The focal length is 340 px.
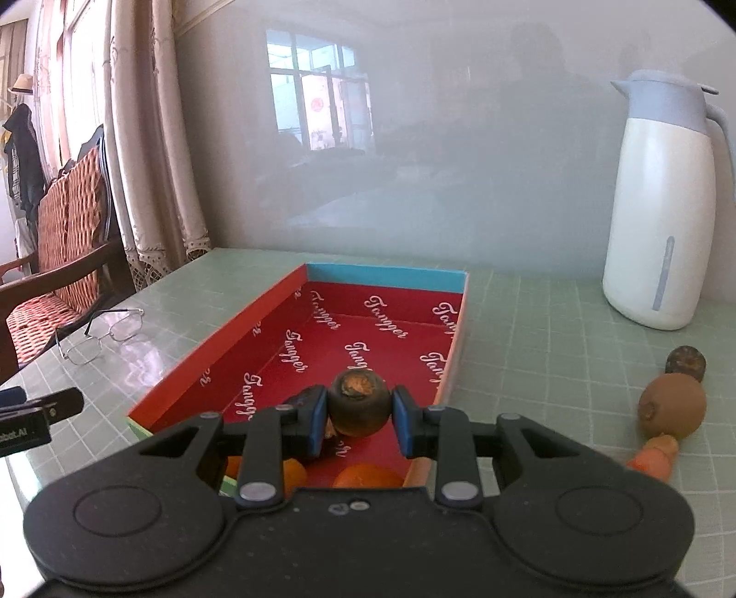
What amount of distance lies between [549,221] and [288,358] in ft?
1.18

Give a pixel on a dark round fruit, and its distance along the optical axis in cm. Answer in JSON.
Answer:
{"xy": [358, 404], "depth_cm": 12.3}

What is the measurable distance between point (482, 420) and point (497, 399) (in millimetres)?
24

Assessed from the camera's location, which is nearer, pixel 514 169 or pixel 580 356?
pixel 580 356

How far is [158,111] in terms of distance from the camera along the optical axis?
52.6 cm

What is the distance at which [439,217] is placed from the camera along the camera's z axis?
462 mm

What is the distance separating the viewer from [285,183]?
560 millimetres

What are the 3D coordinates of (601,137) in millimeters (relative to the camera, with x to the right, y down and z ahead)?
(294, -216, 298)

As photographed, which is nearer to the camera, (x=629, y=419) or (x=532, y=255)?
(x=629, y=419)

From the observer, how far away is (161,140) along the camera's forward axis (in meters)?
0.57

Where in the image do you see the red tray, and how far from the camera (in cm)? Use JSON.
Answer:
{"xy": [258, 336], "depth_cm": 29.0}

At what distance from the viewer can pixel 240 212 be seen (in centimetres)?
64.0

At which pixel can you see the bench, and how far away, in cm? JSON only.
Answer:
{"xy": [529, 331], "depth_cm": 30.0}

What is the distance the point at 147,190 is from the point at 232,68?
0.30 meters

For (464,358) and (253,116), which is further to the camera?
(253,116)

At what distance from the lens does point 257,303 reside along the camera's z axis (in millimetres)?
288

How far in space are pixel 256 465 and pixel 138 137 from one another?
2.448 ft

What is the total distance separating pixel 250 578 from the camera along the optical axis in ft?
0.12

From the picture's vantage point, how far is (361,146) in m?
0.46

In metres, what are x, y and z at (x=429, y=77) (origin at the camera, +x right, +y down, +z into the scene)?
(0.091, -0.315, 0.369)
